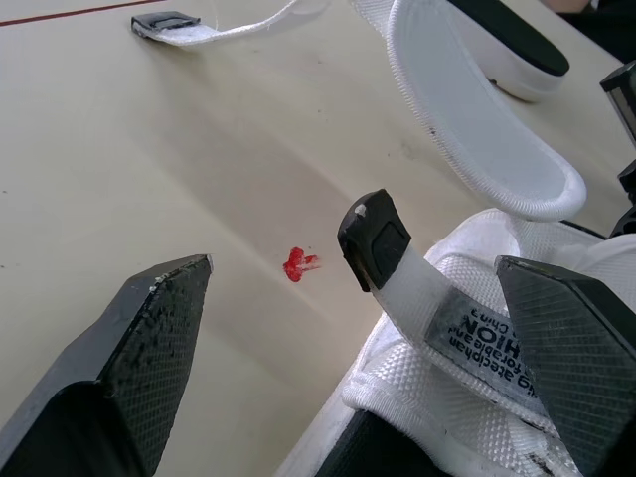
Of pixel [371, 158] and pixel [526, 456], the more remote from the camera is pixel [371, 158].
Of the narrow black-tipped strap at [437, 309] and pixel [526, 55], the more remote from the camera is pixel [526, 55].
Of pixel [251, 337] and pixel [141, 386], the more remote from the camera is pixel [251, 337].
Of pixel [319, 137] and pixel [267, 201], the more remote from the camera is pixel [319, 137].
